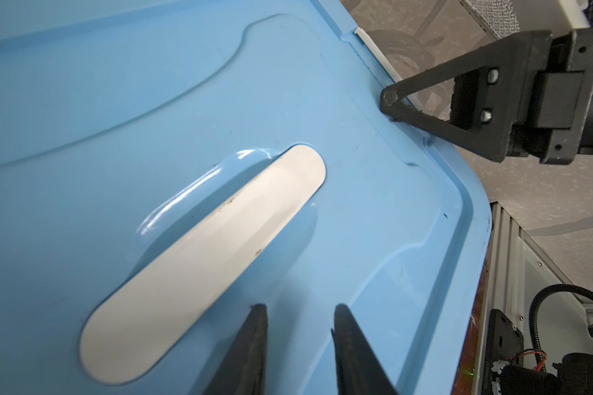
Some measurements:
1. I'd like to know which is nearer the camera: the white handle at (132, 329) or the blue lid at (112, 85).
The white handle.
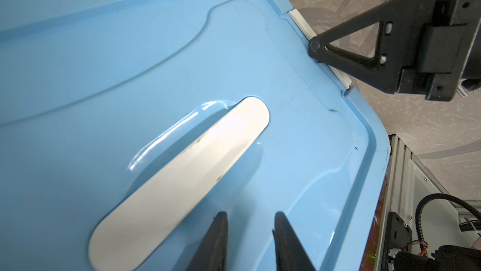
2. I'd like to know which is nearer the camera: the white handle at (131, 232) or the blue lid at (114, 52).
The white handle.
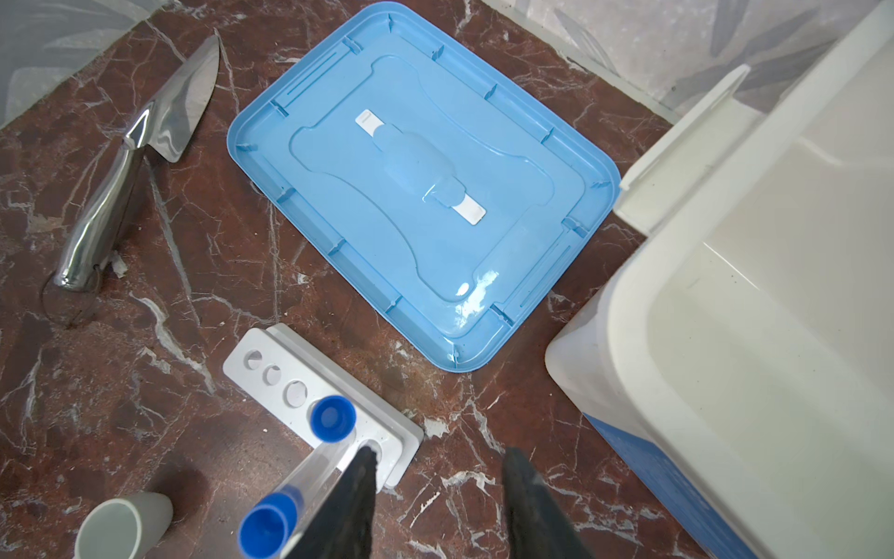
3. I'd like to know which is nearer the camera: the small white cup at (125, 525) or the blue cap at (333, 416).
The blue cap.
